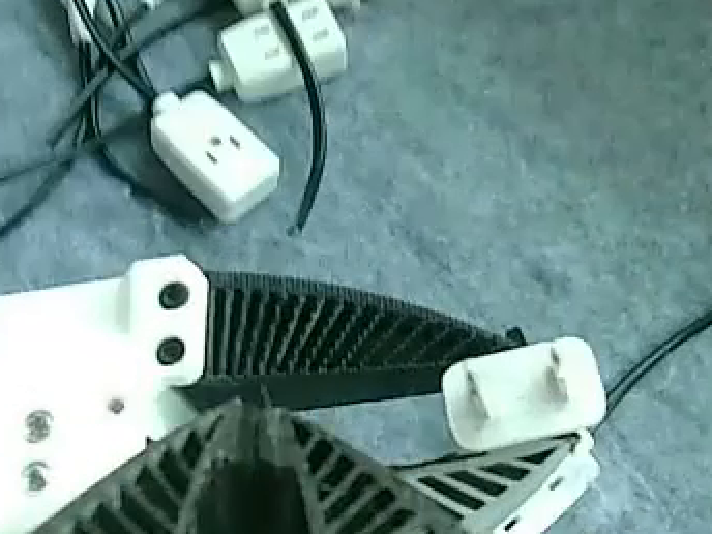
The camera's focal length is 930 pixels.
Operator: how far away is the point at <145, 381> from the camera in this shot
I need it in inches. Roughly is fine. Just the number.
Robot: 7
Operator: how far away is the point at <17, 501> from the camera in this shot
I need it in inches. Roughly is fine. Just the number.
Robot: 6
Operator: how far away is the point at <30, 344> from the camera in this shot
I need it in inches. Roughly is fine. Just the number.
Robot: 7
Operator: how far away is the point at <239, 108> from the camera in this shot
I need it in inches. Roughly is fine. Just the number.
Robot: 16
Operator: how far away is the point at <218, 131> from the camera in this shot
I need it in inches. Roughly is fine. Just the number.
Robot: 14
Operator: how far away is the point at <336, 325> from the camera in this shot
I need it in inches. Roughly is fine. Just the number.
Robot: 7
